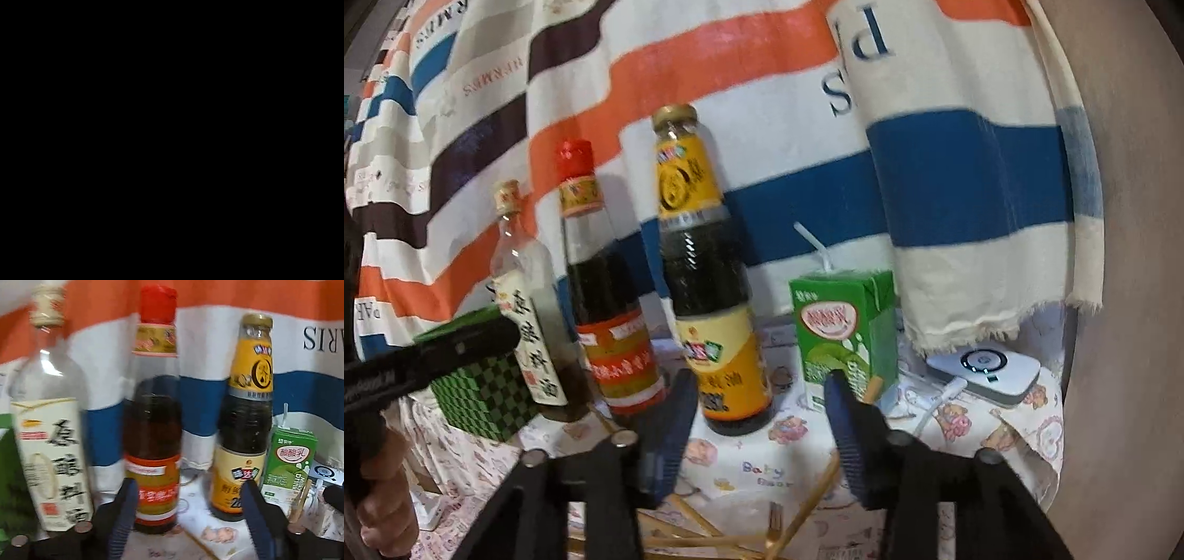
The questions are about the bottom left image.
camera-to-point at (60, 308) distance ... 0.157 meters
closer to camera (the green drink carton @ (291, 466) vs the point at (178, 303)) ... The point at (178, 303)
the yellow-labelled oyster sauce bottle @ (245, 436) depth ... 0.229 meters
